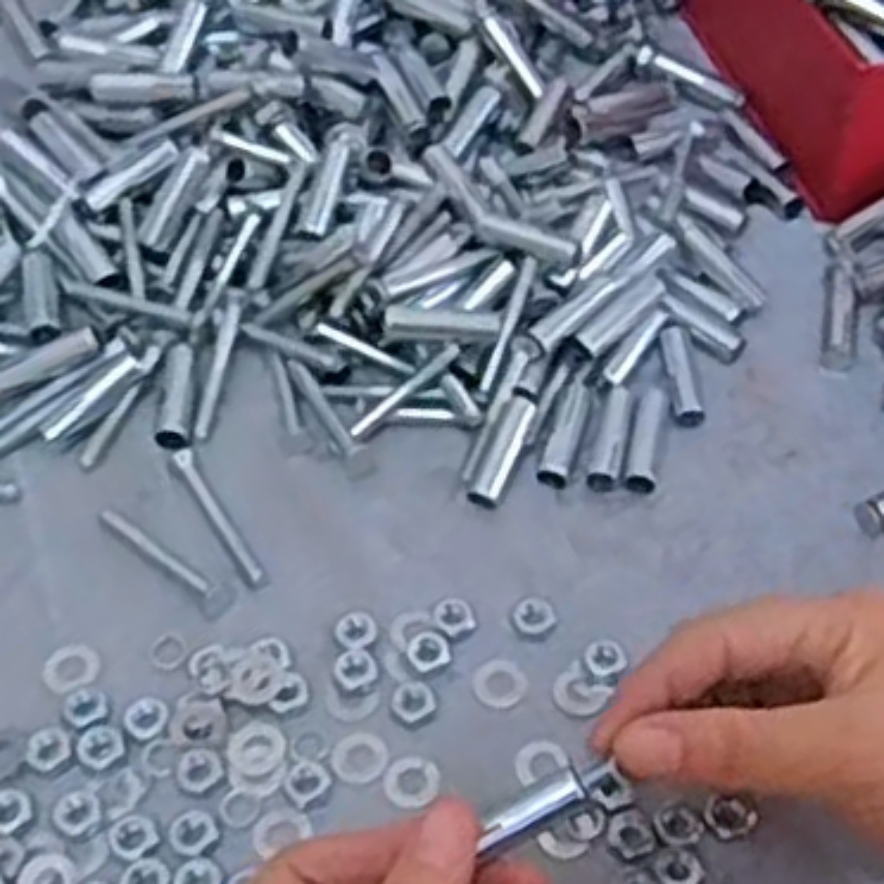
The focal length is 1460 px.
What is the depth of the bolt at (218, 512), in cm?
47.4
